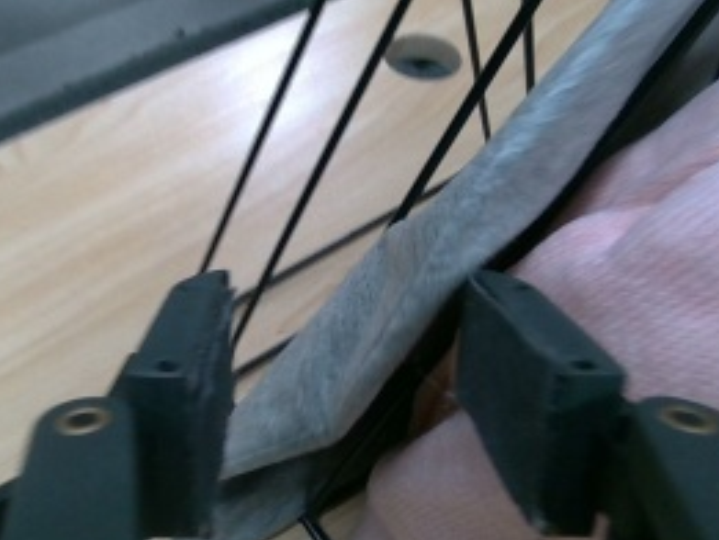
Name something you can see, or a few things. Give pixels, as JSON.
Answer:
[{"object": "grey cloth", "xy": [417, 285]}]

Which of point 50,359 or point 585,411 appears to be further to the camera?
point 50,359

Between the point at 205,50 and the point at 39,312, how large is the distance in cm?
122.0

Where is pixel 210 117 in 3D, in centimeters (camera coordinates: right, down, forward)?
(-8.6, -8.8, 33.8)

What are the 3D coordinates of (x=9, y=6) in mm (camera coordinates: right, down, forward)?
(-853, -644, 1371)

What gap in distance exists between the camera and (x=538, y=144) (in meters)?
0.094

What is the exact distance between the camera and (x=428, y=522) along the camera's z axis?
0.459 feet

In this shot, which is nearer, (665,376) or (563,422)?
(563,422)

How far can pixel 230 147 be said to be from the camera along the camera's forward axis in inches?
12.79

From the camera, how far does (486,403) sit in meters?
0.093

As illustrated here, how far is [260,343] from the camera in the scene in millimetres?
252

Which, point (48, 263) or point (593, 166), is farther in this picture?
point (48, 263)

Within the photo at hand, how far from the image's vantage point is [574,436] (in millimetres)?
74

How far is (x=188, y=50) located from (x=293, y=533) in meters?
1.317

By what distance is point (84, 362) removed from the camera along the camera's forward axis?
0.785ft

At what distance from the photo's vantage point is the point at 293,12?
4.778ft

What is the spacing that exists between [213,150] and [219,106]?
3.8cm

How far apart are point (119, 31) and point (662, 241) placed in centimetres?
149.7
